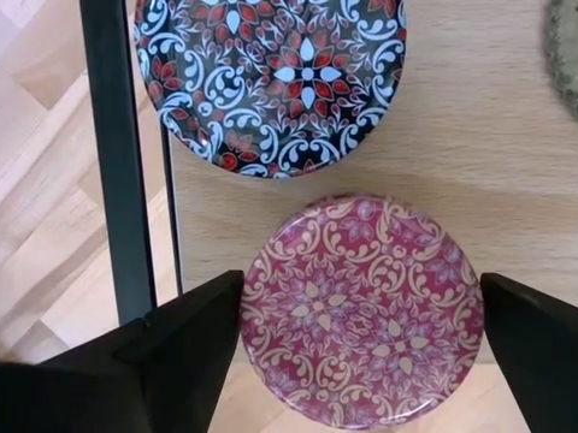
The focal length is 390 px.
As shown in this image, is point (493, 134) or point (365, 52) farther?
point (493, 134)

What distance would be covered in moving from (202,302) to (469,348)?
0.061 metres

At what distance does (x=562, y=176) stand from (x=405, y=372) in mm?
87

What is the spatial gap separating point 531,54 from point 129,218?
0.127m

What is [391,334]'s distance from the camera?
8.9cm

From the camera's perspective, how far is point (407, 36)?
0.118 metres

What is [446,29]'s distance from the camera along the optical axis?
11.6cm

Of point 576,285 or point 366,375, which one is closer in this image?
point 366,375

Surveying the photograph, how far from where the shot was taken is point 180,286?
0.141 metres

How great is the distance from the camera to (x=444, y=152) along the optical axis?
12.3 centimetres

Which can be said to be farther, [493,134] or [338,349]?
[493,134]

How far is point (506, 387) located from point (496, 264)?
21.6 cm

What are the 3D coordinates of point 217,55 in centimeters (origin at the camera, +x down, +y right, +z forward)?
(-3.5, -1.5, 8.7)

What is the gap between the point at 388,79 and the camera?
0.084m

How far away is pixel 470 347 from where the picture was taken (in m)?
0.087

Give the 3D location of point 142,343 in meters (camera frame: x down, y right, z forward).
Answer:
(0.021, -0.024, 0.067)

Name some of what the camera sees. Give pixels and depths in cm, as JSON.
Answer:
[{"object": "pink holder", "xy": [361, 309], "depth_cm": 9.0}, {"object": "dark red-and-blue holder", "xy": [270, 73], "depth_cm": 8.6}]

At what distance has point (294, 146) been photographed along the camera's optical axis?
8.9 centimetres
